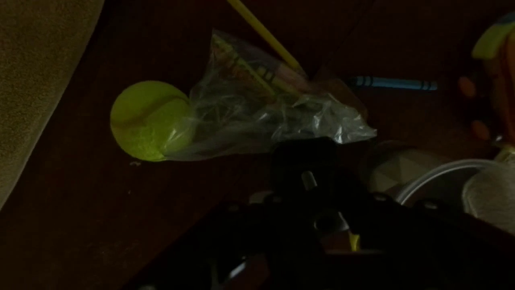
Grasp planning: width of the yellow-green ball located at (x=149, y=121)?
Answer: Around 6.0 cm, I'd say.
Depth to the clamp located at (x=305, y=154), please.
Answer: 19.6 cm.
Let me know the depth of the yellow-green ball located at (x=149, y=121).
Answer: The camera is 21.4 cm from the yellow-green ball located at (x=149, y=121).
